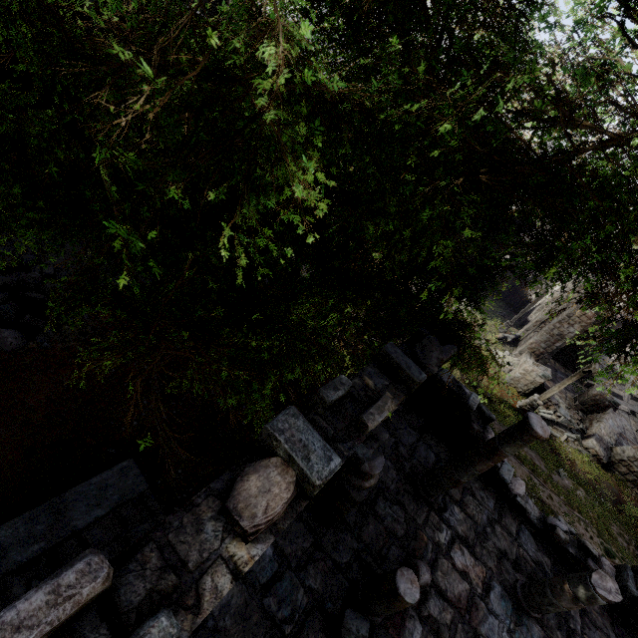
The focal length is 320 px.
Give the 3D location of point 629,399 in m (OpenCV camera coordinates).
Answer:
(25.90, 6.69, 26.61)

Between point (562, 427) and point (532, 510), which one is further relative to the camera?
point (562, 427)

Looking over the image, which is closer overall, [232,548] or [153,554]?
[153,554]

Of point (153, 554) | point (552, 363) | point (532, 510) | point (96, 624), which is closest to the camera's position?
point (96, 624)

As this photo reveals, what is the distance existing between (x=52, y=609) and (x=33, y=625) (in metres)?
0.08

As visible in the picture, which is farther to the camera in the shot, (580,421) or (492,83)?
(580,421)

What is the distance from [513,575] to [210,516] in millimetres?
10273

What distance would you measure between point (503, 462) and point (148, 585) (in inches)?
461

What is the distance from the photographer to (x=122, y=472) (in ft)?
21.3

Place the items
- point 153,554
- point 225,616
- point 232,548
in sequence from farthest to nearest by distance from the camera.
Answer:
point 225,616, point 232,548, point 153,554

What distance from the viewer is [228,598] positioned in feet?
19.0

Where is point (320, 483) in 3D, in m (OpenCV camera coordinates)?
(0.01, 1.53, 2.96)

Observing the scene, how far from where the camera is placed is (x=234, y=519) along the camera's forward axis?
264 cm

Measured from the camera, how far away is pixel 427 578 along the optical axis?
738 cm

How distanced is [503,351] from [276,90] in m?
26.1

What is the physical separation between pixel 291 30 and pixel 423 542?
10287 mm

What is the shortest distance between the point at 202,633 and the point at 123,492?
111 inches

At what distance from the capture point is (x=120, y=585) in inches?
83.4

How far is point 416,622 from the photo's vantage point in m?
6.90

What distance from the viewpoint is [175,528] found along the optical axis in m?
2.46

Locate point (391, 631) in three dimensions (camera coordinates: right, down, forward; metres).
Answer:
(1.49, 6.44, 6.57)

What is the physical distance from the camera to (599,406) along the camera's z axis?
21594 mm

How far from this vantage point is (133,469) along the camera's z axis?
260 inches
